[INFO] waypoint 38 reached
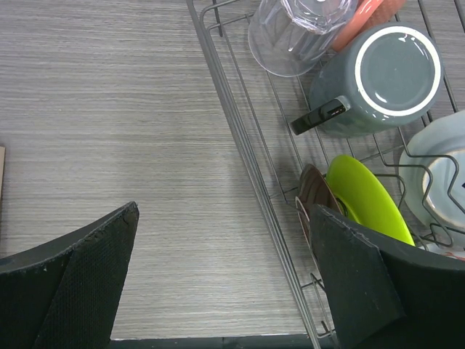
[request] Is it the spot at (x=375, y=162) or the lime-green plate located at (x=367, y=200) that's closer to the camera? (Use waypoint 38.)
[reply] the lime-green plate located at (x=367, y=200)
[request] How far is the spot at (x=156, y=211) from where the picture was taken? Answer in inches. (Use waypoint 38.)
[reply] roughly 12.5 inches
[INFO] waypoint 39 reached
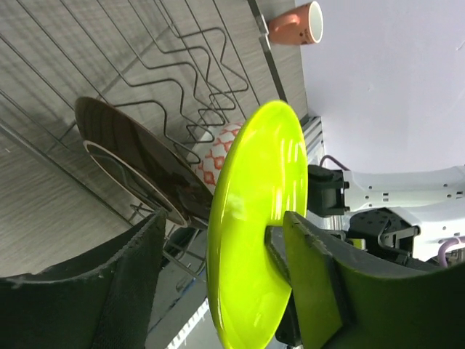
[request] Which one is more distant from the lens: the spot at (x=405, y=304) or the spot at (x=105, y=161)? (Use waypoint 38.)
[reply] the spot at (x=105, y=161)
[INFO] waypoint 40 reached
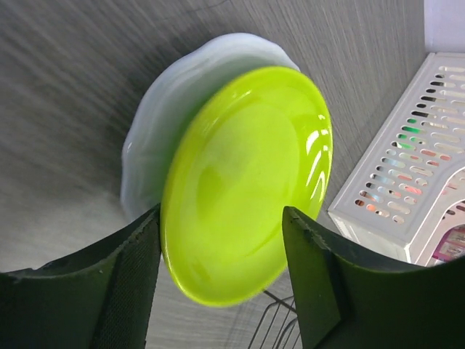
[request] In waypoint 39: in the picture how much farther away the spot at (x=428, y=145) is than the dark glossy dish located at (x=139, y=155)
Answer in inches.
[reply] roughly 20.5 inches
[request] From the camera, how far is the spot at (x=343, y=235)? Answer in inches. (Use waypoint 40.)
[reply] roughly 14.8 inches
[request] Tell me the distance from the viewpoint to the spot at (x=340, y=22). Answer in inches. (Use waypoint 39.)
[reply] roughly 26.0 inches
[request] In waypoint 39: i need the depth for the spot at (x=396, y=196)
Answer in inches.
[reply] roughly 18.7 inches
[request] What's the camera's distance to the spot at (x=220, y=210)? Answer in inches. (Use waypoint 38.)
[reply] roughly 12.8 inches
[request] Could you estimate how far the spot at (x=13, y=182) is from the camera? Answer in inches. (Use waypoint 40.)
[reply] roughly 4.8 inches
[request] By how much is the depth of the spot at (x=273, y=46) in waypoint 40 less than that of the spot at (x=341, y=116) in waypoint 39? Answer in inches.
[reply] 24.3 inches
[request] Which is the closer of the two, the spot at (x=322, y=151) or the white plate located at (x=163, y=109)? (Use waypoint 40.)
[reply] the white plate located at (x=163, y=109)
